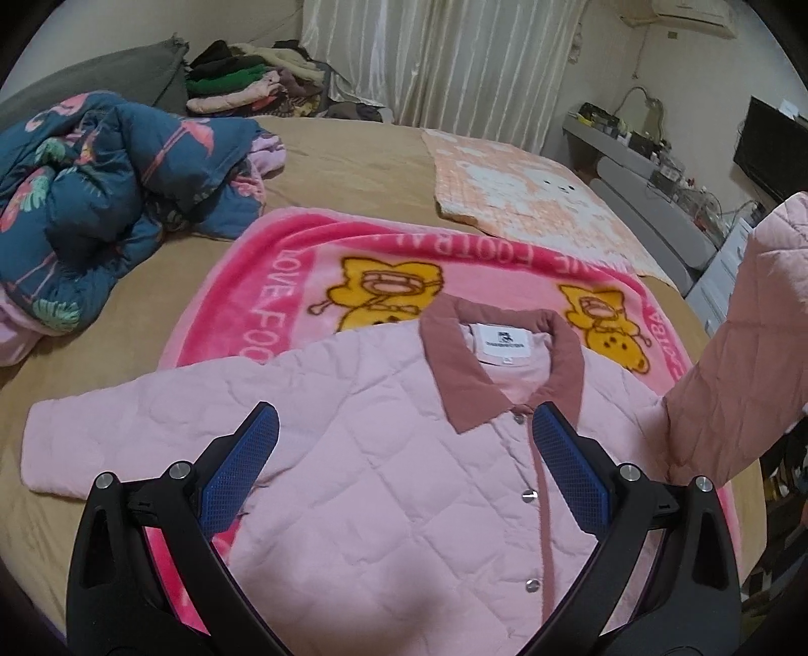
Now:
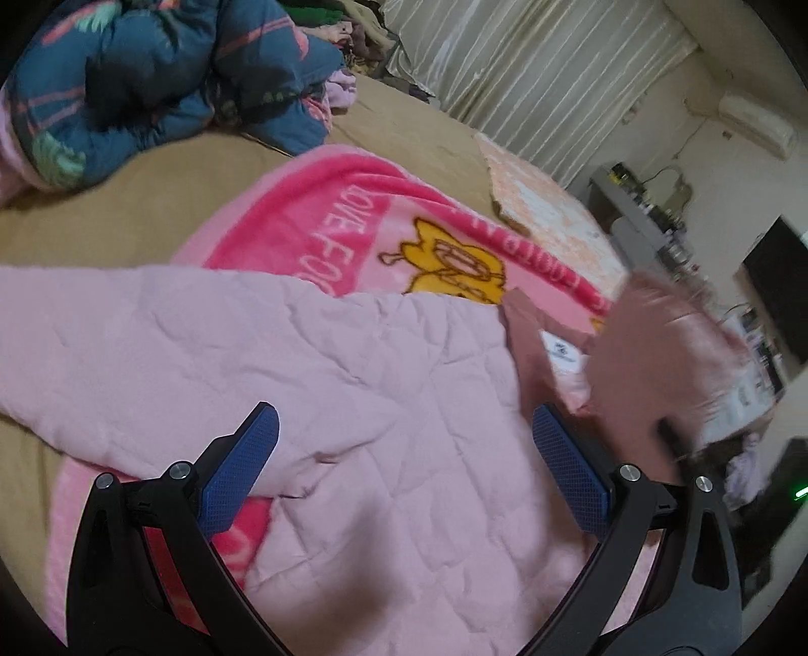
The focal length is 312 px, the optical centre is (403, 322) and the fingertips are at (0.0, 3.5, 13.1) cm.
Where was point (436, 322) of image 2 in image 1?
[346, 358]
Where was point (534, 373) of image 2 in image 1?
[456, 375]
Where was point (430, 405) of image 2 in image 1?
[340, 433]
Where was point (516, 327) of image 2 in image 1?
[432, 337]
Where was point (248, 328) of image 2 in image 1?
[201, 405]
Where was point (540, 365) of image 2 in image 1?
[462, 366]
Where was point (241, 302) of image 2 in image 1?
[195, 388]
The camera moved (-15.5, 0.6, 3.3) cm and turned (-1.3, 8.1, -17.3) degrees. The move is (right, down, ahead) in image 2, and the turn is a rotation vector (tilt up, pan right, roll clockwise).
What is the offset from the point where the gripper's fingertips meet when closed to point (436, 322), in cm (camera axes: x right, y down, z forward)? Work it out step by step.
In image 1: (346, 358)
Lens distortion: small
Corrected for the turn = (346, 358) rotated by (1.3, -8.1, 17.3) degrees = (292, 326)
Parallax in x = 292 − 436 = -144 px
Pixels from centre = 292 − 403 = -111 px
Depth = (focal length × move right − pixels from centre × move ahead) / parallax = (312 × (-15.5) − (-111) × 3.3) / (-144) = (-4836 − (-366.3)) / (-144) = -4469.7 / (-144) = 31.0 cm
Right of the camera = (x − centre x) × depth / focal length = (436 − 403) × 31.0 / 312 = 3.3 cm
Down from the camera = (y − centre y) × depth / focal length = (322 − 322) × 31.0 / 312 = 0.0 cm
Offset = (right, down, depth) − fingertips = (3.3, 0.0, 31.0) − (0.0, 3.5, 13.1) = (3.3, -3.5, 17.9) cm
Between the fingers? no
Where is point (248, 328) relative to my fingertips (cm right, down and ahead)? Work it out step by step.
In image 1: (201, 405)
Lens distortion: too large to triangulate
Estimated depth ≈ 20.9 cm
Right of the camera ≈ -11.3 cm
Down from the camera ≈ 0.5 cm
Offset = (right, down, depth) − fingertips = (-11.3, 0.5, 20.9) − (0.0, 3.5, 13.1) = (-11.3, -3.0, 7.8) cm
Between the fingers? no
